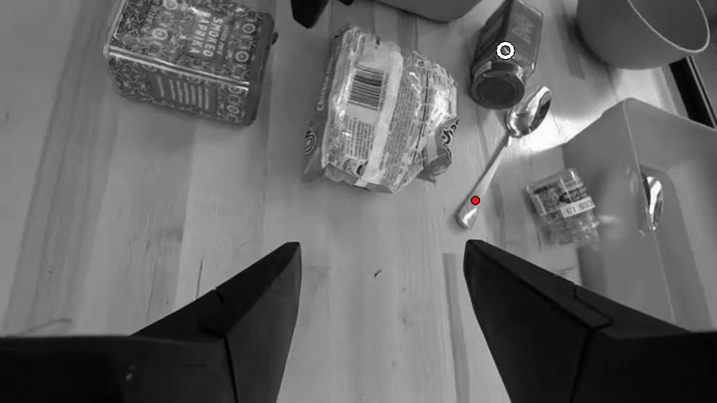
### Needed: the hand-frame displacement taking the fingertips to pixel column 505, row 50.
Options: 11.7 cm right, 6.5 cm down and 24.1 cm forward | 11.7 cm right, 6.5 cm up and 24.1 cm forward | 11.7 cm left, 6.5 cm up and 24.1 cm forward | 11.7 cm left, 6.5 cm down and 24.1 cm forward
11.7 cm right, 6.5 cm up and 24.1 cm forward

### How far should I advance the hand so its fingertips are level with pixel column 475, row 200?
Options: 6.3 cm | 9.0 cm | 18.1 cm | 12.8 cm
18.1 cm

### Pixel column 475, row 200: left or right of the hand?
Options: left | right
right

